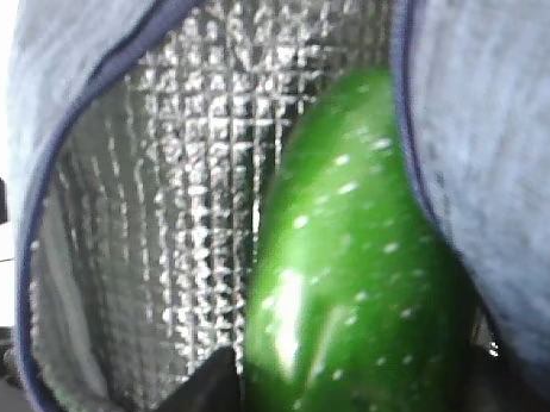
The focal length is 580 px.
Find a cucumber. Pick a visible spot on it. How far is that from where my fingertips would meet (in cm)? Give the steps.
Where the fingertips would meet: pixel (347, 387), depth: about 12.1 cm
Cucumber: pixel (355, 345), depth: about 9.4 cm
Forward = object depth - fingertip depth = 9.4 - 12.1 = -2.7 cm
Right of the fingertips: about 0.2 cm
Down from the fingertips: about -1.2 cm
Total distance = sqrt(forward^2 + right^2 + down^2) = sqrt((-2.7)^2 + 0.2^2 + (-1.2)^2) = 3.0 cm
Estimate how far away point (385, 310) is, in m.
0.094
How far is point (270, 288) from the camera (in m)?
0.099
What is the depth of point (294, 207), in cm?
9.9
